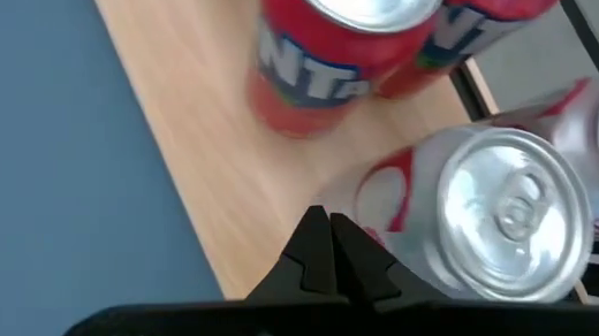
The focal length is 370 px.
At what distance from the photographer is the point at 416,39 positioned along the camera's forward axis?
12.7cm

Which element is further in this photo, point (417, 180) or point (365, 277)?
point (417, 180)

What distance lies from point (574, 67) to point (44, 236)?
1682mm

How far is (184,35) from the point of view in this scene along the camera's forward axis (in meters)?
0.223

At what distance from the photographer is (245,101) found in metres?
0.222

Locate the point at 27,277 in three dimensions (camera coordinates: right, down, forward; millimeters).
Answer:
(-165, 67, 223)

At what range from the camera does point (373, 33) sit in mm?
116

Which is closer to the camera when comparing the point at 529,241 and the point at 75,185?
the point at 529,241

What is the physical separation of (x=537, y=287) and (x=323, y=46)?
96 millimetres

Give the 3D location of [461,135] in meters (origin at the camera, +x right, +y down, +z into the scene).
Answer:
(0.049, -0.010, 0.113)

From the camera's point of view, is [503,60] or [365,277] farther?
[503,60]

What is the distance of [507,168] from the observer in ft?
0.364

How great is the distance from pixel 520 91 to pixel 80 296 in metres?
1.427

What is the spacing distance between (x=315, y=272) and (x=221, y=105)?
0.167 meters

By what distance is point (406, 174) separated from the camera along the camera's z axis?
0.383ft

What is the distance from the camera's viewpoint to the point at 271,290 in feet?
0.202

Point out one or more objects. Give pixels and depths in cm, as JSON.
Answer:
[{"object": "white-and-red can", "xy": [500, 222], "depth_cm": 10.7}]

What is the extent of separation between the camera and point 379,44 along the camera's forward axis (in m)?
0.121
